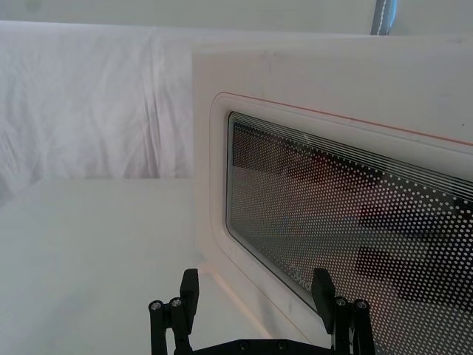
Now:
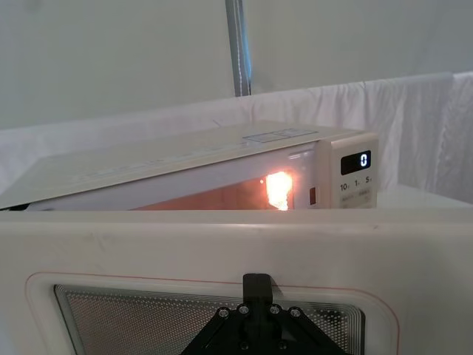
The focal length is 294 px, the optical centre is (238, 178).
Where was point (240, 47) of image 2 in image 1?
out of view
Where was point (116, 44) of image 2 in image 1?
out of view
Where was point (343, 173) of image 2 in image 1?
out of view
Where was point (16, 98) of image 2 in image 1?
[173, 11]
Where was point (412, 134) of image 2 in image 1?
out of view
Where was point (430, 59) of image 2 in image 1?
out of view
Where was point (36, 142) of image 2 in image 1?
[194, 41]
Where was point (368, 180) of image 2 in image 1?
out of view
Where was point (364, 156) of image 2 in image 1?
out of view
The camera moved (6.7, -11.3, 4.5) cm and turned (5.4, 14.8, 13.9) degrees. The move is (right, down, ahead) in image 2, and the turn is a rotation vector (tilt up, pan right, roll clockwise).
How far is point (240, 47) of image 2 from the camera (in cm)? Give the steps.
In image 1: out of view, so can't triangulate
Estimated depth ≈ 89.4 cm
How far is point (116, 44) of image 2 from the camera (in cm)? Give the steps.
In image 1: out of view, so can't triangulate
Estimated depth ≈ 77.0 cm
